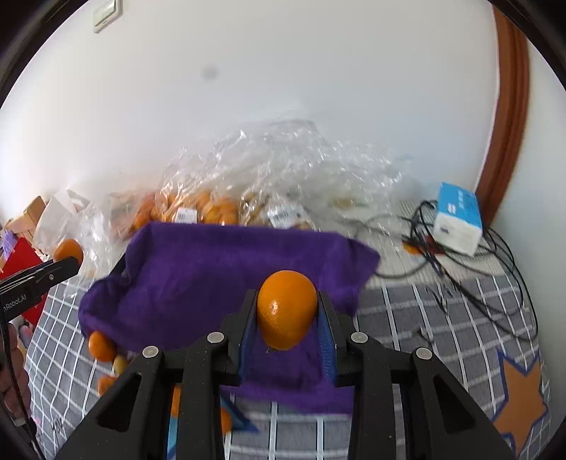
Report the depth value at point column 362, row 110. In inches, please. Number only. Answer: 12.4
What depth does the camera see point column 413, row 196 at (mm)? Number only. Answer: 404
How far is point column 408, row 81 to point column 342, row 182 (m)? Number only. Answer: 0.234
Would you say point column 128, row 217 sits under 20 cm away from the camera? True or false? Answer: false
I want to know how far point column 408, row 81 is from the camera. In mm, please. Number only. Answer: 261
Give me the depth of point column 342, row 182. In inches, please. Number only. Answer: 13.3
